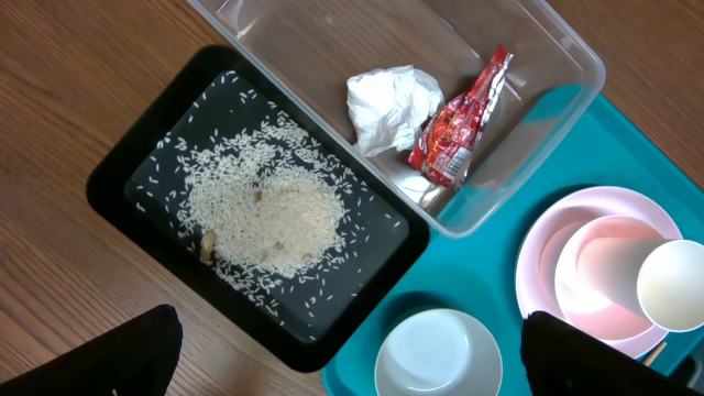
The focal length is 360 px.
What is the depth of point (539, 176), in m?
0.372
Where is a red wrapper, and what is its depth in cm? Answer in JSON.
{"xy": [441, 155], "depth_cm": 32.8}
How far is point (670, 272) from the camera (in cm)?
28.7
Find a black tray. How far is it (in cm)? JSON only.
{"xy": [304, 341], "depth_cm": 36.5}
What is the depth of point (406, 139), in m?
0.327
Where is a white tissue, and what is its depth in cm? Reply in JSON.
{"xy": [394, 95], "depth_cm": 31.0}
